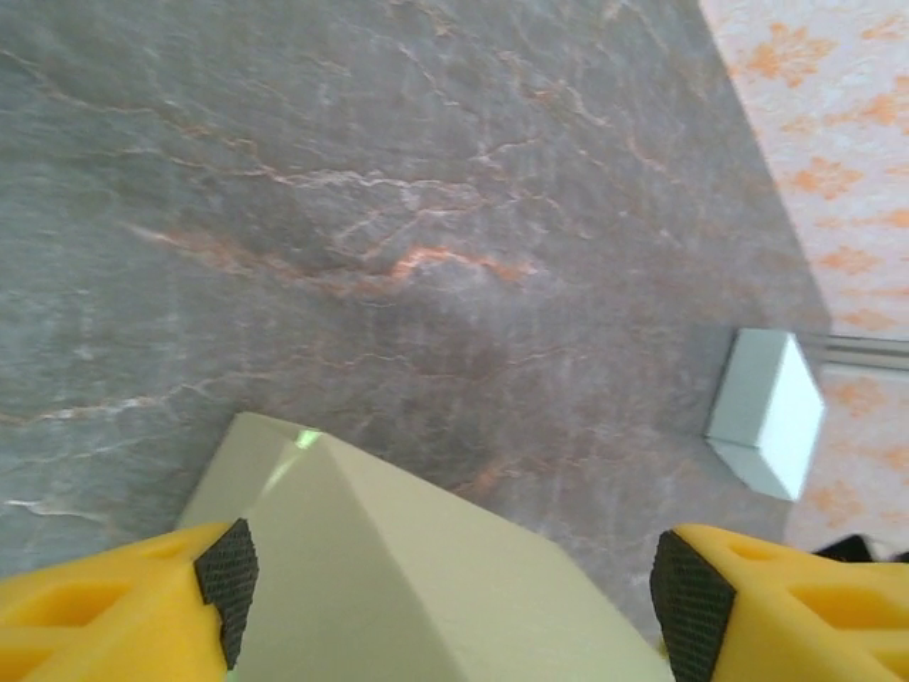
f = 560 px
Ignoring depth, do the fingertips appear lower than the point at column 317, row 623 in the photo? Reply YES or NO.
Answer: NO
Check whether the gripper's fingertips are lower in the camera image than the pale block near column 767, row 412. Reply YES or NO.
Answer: YES
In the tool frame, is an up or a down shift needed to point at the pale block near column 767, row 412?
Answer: down
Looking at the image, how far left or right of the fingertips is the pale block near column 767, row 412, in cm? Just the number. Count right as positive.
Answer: +24.4
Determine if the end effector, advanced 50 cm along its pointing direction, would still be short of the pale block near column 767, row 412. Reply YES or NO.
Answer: NO
